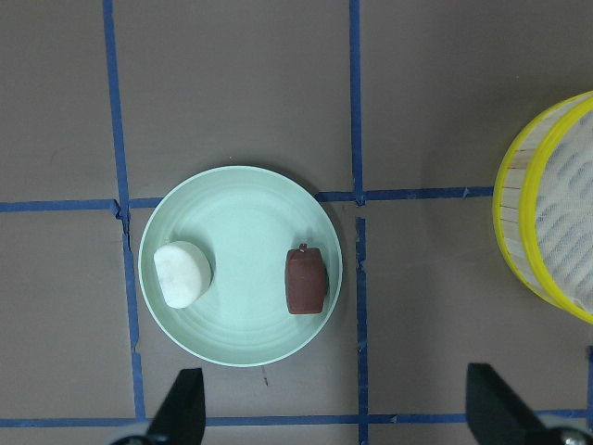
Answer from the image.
Point <300, 243> is how far from the camera?
[A] 30 inches
[B] 93 inches
[C] 17 inches
[D] 53 inches
C

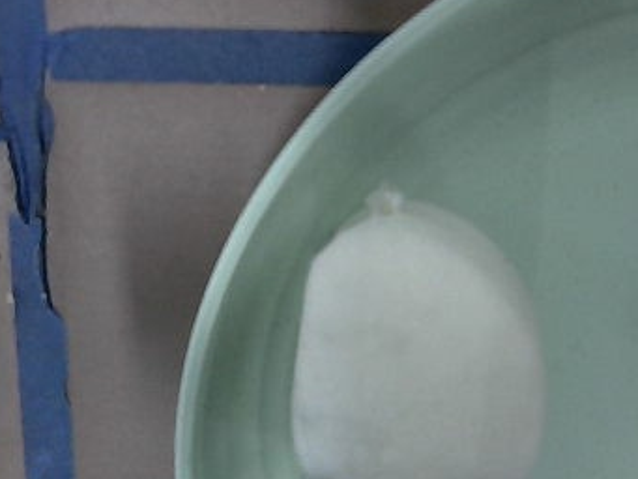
Point <193, 68> is how far from the camera?
[A] 6 inches
[B] 12 inches
[C] 2 inches
[D] 3 inches
A

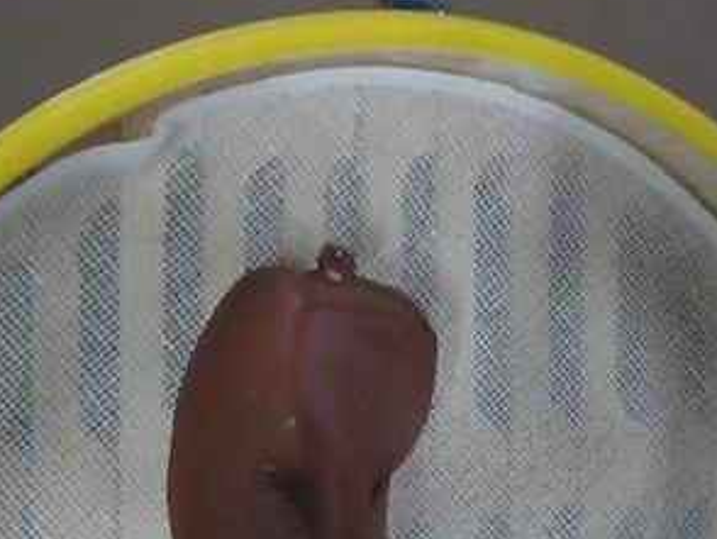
Point <525, 518> is how far from the camera?
[A] 10 inches
[B] 15 inches
[C] 21 inches
[D] 29 inches
A

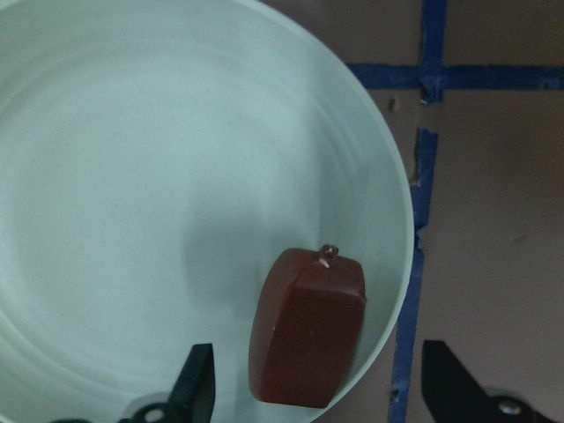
Point <539, 262> is how far from the camera?
[A] 17 inches
[B] 8 inches
B

